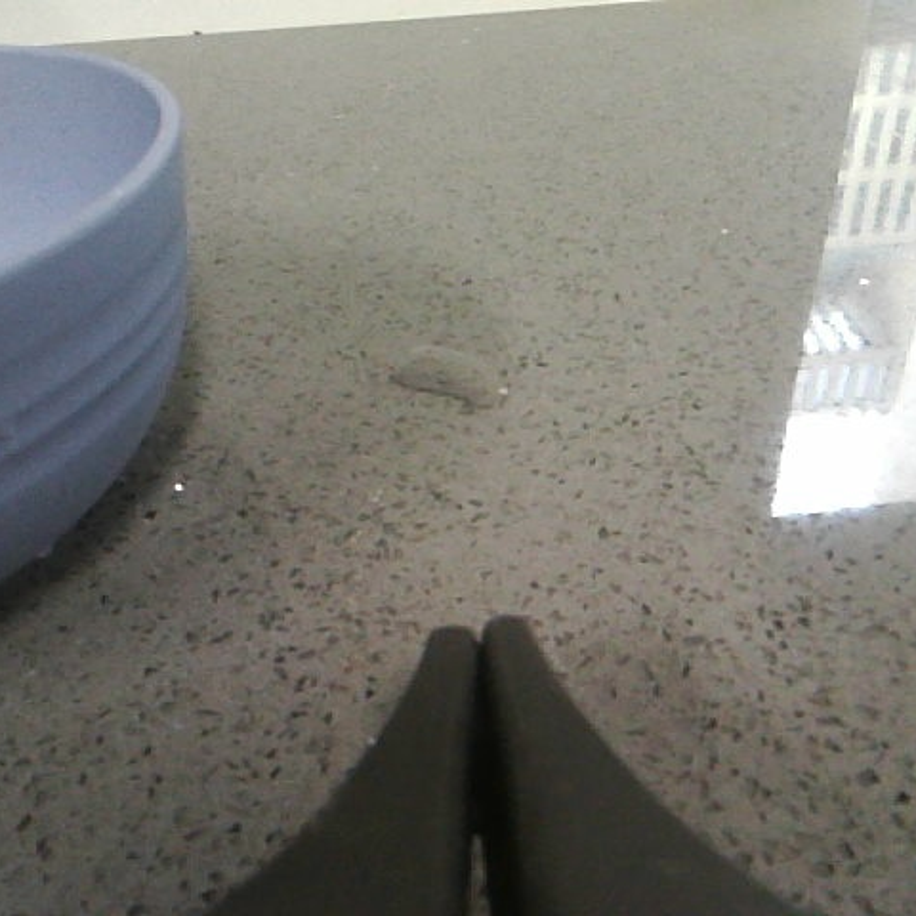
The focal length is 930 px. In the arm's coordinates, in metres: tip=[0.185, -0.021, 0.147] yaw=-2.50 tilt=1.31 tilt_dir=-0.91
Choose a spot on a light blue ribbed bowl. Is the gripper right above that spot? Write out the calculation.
Light blue ribbed bowl: at (0, 304)
Where the gripper would land: (504, 825)
Error right in the picture ≈ -0.057 m
Error up in the picture ≈ 0.032 m
Picture right, in the arm's axes = (cos(yaw), sin(yaw)) = (cos(-2.50), sin(-2.50)) = (-0.801, -0.598)
Picture up, in the arm's axes = (-sin(yaw), cos(yaw)) = (0.598, -0.801)
Move = error right * picture right + error up * picture up = -0.057 * (-0.801, -0.598) + 0.032 * (0.598, -0.801) = (0.065, 0.008) m
Goal = tip + move = (0.185, -0.021) + (0.065, 0.008) = (0.250, -0.013) m
Length of the move = sqrt(0.065^2 + 0.008^2) = 0.065 m
Lined up (within 0.02 m)? 0.065 >= 0.02, so no
